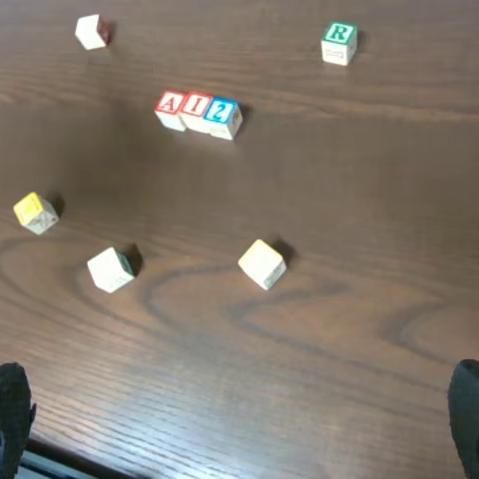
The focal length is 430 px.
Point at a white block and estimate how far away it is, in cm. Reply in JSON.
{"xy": [111, 272], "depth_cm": 42.1}
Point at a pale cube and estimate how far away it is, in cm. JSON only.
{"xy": [37, 214], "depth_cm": 47.3}
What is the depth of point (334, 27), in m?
0.465
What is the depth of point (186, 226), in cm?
45.4
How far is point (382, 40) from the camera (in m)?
0.480
